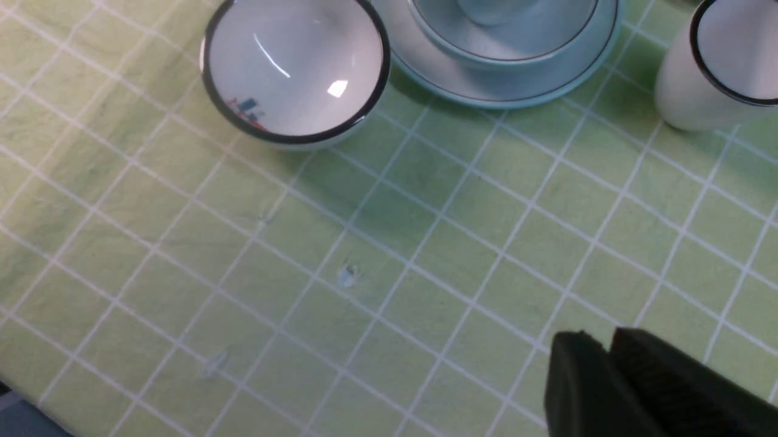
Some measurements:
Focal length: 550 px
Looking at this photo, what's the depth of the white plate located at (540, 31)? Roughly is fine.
It's about 35 cm away.

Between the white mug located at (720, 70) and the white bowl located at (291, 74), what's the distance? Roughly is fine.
I get 26 cm.

